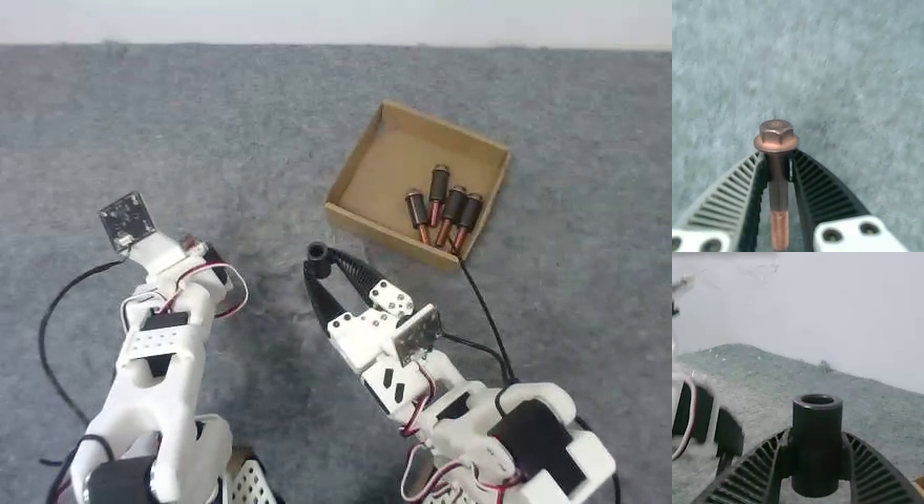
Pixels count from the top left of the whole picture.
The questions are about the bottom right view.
How wide is the black sleeve at (x=817, y=435) where the fingers would close on it? (in mm)
about 20 mm
Report the depth value at the black sleeve at (x=817, y=435). (in mm)
about 114 mm
What's the real length of the black sleeve at (x=817, y=435), longest dimension? (in mm)
about 40 mm
